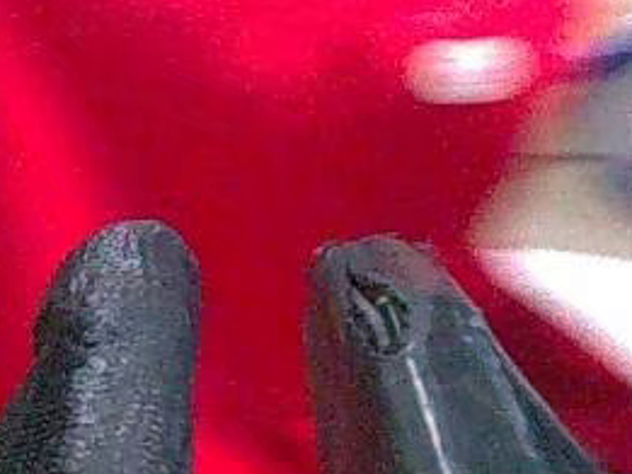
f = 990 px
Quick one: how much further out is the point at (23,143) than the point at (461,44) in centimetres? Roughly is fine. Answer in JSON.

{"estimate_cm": 4}

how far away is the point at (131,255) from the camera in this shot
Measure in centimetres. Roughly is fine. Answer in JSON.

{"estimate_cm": 8}

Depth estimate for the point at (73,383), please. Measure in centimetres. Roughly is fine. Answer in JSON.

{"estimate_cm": 7}

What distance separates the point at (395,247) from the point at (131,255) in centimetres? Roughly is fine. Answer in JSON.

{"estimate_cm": 2}

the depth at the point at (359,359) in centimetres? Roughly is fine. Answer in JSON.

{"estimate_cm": 7}

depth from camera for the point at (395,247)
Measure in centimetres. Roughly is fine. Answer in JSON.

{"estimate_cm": 9}

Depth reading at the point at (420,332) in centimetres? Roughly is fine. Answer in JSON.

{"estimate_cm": 7}

